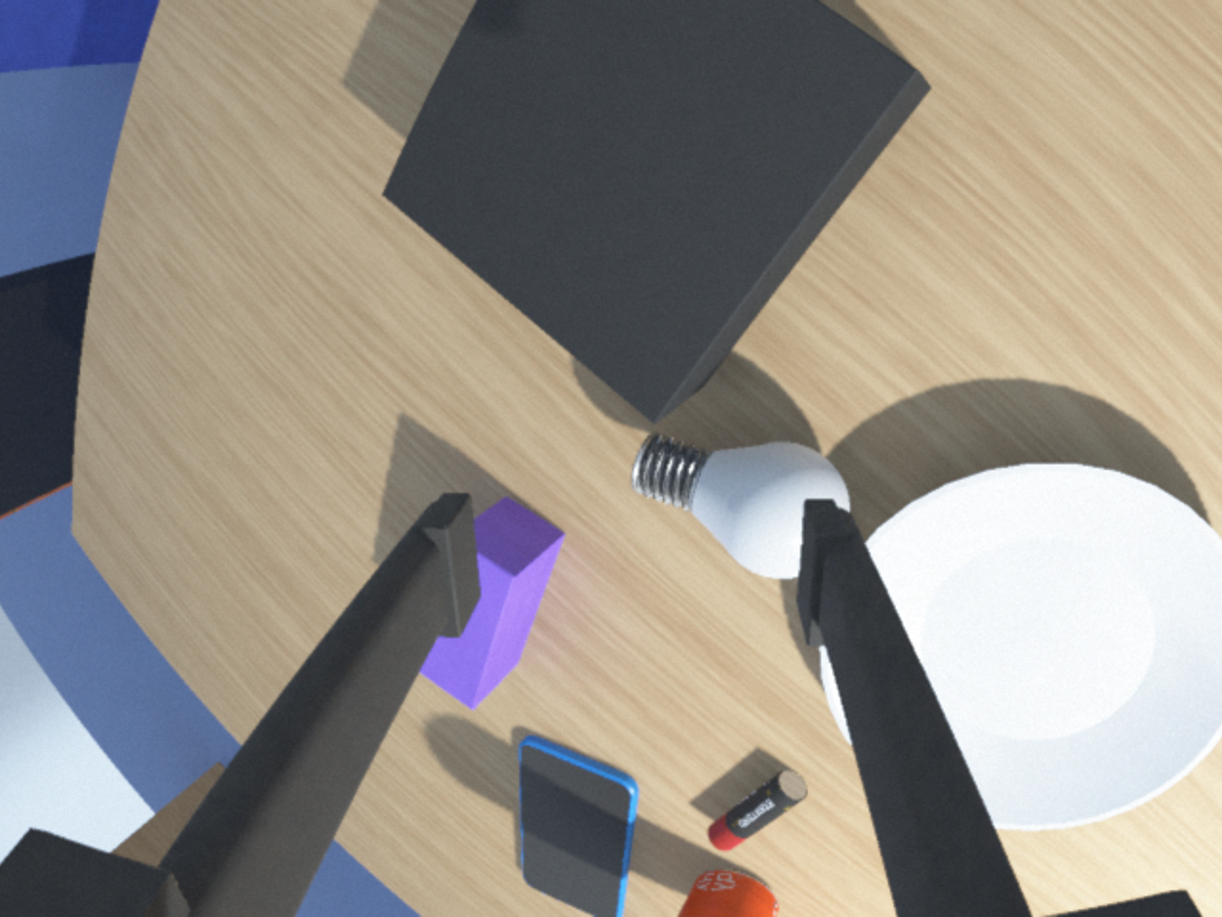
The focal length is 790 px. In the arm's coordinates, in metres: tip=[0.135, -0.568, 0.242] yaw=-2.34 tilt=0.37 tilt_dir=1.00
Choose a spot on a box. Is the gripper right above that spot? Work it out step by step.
Box: pixel (648, 167)
Going straight down, the gripper lands at: (825, 348)
Offset right in the picture ≈ -0.050 m
Offset up in the picture ≈ 0.066 m
Picture right, in the arm's axes = (cos(yaw), sin(yaw)) = (cos(-2.34), sin(-2.34)) = (-0.696, -0.718)
Picture up, in the arm's axes = (-sin(yaw), cos(yaw)) = (0.718, -0.696)
Move = offset right * picture right + offset up * picture up = -0.050 * (-0.696, -0.718) + 0.066 * (0.718, -0.696) = (0.082, -0.010) m
Target = tip + move = (0.135, -0.568) + (0.082, -0.010) = (0.217, -0.578) m
Length of the move = sqrt(0.082^2 + (-0.010)^2) = 0.083 m
Lined up (within 0.02 m)? 0.083 >= 0.02, so no
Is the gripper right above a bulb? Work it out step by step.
Bulb: pixel (741, 493)
Going straight down, the gripper lands at: (825, 348)
Offset right in the picture ≈ -0.016 m
Offset up in the picture ≈ -0.044 m
Picture right, in the arm's axes = (cos(yaw), sin(yaw)) = (cos(-2.34), sin(-2.34)) = (-0.696, -0.718)
Picture up, in the arm's axes = (-sin(yaw), cos(yaw)) = (0.718, -0.696)
Move = offset right * picture right + offset up * picture up = -0.016 * (-0.696, -0.718) + (-0.044) * (0.718, -0.696) = (-0.020, 0.042) m
Target = tip + move = (0.135, -0.568) + (-0.020, 0.042) = (0.115, -0.526) m
Length of the move = sqrt((-0.020)^2 + 0.042^2) = 0.047 m
Lined up (within 0.02 m)? 0.047 >= 0.02, so no
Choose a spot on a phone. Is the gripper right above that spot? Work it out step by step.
Phone: pixel (575, 828)
Going straight down, the gripper lands at: (825, 348)
Offset right in the picture ≈ -0.119 m
Offset up in the picture ≈ -0.304 m
Picture right, in the arm's axes = (cos(yaw), sin(yaw)) = (cos(-2.34), sin(-2.34)) = (-0.696, -0.718)
Picture up, in the arm's axes = (-sin(yaw), cos(yaw)) = (0.718, -0.696)
Move = offset right * picture right + offset up * picture up = -0.119 * (-0.696, -0.718) + (-0.304) * (0.718, -0.696) = (-0.135, 0.297) m
Target = tip + move = (0.135, -0.568) + (-0.135, 0.297) = (0.000, -0.271) m
Length of the move = sqrt((-0.135)^2 + 0.297^2) = 0.326 m
Lined up (within 0.02 m)? 0.326 >= 0.02, so no
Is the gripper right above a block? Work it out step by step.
Block: pixel (503, 606)
Going straight down, the gripper lands at: (825, 348)
Offset right in the picture ≈ -0.122 m
Offset up in the picture ≈ -0.118 m
Picture right, in the arm's axes = (cos(yaw), sin(yaw)) = (cos(-2.34), sin(-2.34)) = (-0.696, -0.718)
Picture up, in the arm's axes = (-sin(yaw), cos(yaw)) = (0.718, -0.696)
Move = offset right * picture right + offset up * picture up = -0.122 * (-0.696, -0.718) + (-0.118) * (0.718, -0.696) = (0.000, 0.170) m
Target = tip + move = (0.135, -0.568) + (0.000, 0.170) = (0.135, -0.398) m
Length of the move = sqrt(0.000^2 + 0.170^2) = 0.170 m
Lined up (within 0.02 m)? 0.170 >= 0.02, so no
